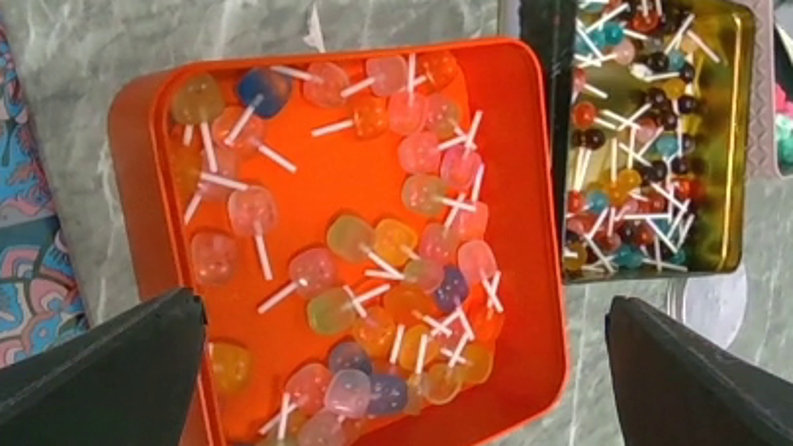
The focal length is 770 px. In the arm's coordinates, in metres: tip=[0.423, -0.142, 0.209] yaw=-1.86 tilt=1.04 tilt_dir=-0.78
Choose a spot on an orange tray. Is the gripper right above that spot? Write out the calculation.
Orange tray: pixel (347, 173)
Where the gripper would land: (114, 257)
Gap right in the image ≈ 0.104 m
Gap up in the image ≈ 0.036 m
Image right, in the arm's axes = (cos(yaw), sin(yaw)) = (cos(-1.86), sin(-1.86)) = (-0.285, -0.958)
Image up, in the arm's axes = (-sin(yaw), cos(yaw)) = (0.958, -0.285)
Move = gap right × image right + gap up × image up = 0.104 × (-0.285, -0.958) + 0.036 × (0.958, -0.285) = (0.005, -0.110) m
Target = tip + move = (0.423, -0.142) + (0.005, -0.110) = (0.428, -0.252) m
Distance to move = √(0.005² + (-0.110)²) = 0.110 m
Lined up (within 0.02 m)? 0.110 ≥ 0.02, so no
